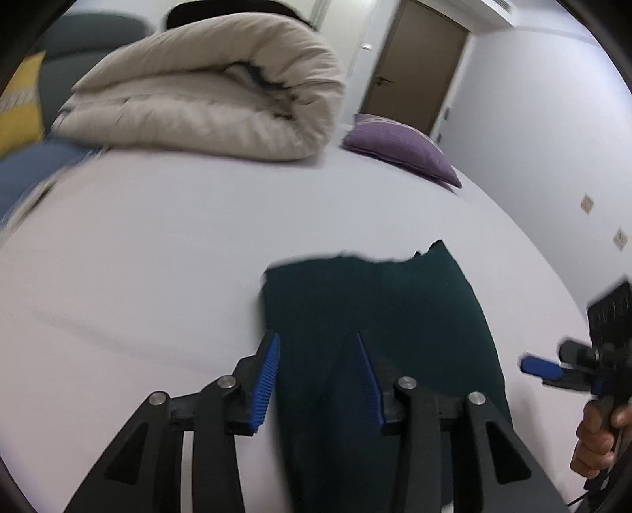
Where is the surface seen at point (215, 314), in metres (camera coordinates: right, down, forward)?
(-0.091, 0.037, 0.202)

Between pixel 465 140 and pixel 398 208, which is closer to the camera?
pixel 398 208

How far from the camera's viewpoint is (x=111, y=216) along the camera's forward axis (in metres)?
0.247

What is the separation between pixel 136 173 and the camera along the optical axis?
1.102ft

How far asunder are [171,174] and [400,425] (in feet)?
1.539

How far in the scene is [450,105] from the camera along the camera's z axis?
75.67 inches

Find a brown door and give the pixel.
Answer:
[415, 63]

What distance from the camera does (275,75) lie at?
14.69 inches

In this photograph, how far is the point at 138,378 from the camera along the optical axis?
0.138 metres

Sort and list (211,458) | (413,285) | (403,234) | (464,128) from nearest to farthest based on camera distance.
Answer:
1. (211,458)
2. (413,285)
3. (403,234)
4. (464,128)

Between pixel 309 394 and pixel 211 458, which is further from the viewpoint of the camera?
pixel 309 394

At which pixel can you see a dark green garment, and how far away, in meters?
(379, 316), 0.212 meters

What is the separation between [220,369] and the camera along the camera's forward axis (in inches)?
6.62

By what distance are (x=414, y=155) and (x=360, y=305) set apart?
25.41 inches

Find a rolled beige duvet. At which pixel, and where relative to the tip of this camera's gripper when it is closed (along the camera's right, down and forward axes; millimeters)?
(205, 87), offset (-247, -449, 250)

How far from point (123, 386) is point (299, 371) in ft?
0.474

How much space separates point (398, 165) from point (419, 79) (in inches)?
83.55

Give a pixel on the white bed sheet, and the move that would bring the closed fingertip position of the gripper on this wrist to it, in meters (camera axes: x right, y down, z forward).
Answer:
[138,257], offset (-0.199, -0.052, 0.087)

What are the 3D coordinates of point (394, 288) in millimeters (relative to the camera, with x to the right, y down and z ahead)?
(80, 16, 240)

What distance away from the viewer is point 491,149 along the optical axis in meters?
1.523

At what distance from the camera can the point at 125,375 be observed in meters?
0.135

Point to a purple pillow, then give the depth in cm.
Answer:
(399,146), 64.6 cm
